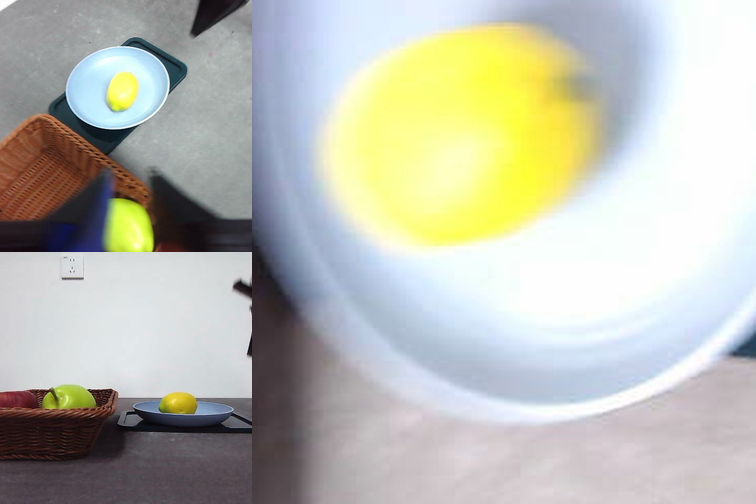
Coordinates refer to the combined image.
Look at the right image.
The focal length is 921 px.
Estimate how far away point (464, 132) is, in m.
0.220
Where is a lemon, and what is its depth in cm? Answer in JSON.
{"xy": [460, 132], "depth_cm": 22.0}
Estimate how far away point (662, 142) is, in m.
0.249
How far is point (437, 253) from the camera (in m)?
0.286
